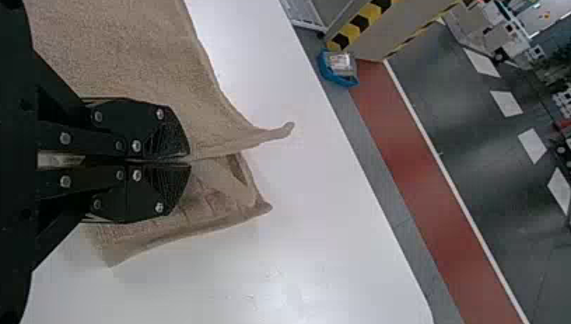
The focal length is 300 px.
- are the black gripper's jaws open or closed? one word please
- closed
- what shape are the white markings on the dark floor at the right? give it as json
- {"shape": "rectangular"}
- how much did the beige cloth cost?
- i can't tell what the cloth cost from a photo.
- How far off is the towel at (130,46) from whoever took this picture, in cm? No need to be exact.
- 30 cm
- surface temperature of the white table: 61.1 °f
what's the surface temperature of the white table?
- the white table's surface temperature is 61.1 °f.
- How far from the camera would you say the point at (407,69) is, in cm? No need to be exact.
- 327 cm
